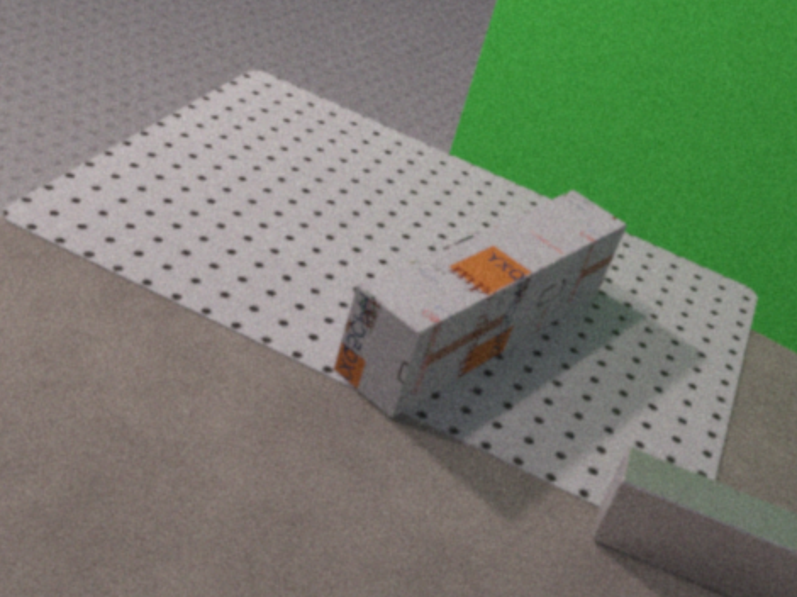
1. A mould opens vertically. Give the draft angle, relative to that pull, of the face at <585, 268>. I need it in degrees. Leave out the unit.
0
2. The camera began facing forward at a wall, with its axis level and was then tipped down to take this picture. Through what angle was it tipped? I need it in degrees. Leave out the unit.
36
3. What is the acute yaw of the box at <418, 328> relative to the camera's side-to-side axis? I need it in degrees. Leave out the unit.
47
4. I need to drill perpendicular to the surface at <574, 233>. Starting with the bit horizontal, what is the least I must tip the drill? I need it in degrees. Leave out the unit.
90
